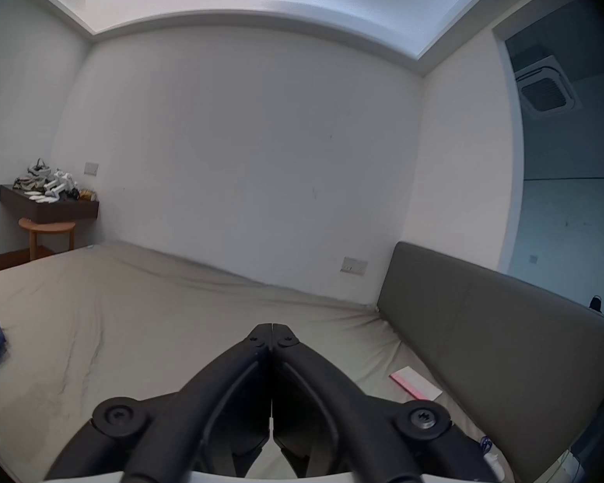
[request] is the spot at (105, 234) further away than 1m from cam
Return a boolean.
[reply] true
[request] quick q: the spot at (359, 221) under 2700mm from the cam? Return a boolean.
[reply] true
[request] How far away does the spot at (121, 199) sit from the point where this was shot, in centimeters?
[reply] about 124.3cm
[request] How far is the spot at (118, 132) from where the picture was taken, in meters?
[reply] about 1.148m
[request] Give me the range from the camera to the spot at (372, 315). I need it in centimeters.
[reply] about 136.5cm
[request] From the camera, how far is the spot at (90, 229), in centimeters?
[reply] about 123.7cm
